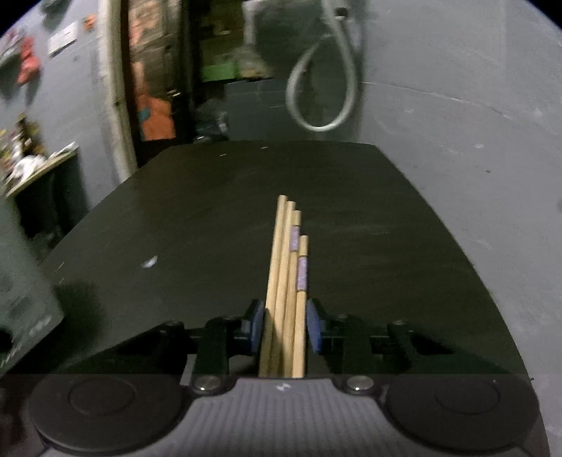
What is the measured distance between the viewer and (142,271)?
0.205 meters

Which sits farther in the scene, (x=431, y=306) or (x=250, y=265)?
(x=250, y=265)

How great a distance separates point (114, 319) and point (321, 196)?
0.837 ft

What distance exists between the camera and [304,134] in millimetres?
1040

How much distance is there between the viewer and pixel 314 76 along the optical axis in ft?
2.054

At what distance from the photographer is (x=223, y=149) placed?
485mm

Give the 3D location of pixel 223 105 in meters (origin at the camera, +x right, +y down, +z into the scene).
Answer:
(-0.432, -0.984, 1.643)

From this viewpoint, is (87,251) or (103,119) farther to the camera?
(103,119)

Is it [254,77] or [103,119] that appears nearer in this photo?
[103,119]

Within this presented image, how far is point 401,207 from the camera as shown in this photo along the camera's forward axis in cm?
29.1

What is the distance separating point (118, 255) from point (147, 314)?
9.5cm

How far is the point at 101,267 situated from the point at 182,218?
10.6 cm

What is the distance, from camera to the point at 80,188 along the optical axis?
0.881 m

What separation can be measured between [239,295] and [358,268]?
9.8 cm

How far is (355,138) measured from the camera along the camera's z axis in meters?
0.708

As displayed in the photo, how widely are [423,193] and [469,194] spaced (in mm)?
109

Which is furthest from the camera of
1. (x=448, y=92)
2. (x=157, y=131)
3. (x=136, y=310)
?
(x=157, y=131)

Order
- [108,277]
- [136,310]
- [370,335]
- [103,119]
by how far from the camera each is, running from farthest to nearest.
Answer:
[103,119] > [108,277] > [136,310] > [370,335]

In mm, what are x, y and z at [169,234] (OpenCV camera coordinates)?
(-119, -9, 251)

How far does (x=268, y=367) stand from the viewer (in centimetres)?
12.2

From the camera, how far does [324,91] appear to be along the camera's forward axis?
662mm

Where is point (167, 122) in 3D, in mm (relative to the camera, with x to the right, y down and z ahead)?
(-778, -798, 1468)

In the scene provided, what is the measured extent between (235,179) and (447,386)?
35.3cm
